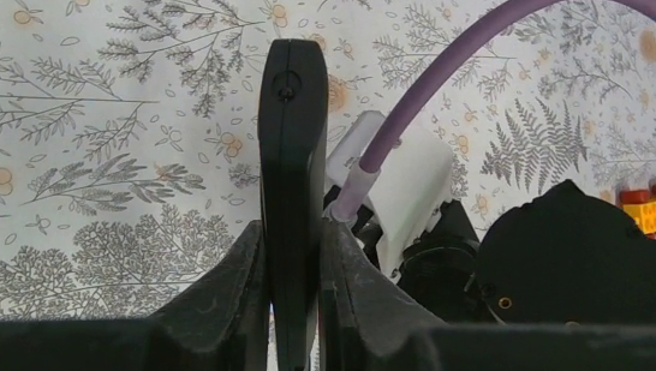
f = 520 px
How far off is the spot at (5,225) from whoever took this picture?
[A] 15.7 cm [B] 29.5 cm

B

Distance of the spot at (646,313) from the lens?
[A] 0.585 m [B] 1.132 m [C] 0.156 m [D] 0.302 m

C

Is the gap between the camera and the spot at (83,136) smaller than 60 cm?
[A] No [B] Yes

B

